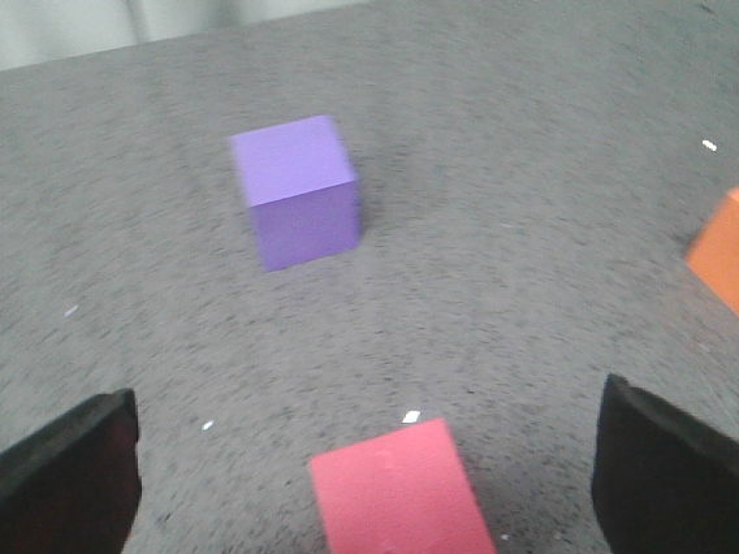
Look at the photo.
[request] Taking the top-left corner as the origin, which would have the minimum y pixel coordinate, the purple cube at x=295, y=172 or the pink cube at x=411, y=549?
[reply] the purple cube
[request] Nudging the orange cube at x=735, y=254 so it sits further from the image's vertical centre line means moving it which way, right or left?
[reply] right
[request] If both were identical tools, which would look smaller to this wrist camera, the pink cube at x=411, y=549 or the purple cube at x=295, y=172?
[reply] the purple cube
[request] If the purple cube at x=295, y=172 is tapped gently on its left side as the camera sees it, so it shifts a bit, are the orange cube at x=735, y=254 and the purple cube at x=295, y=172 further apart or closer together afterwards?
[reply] closer together
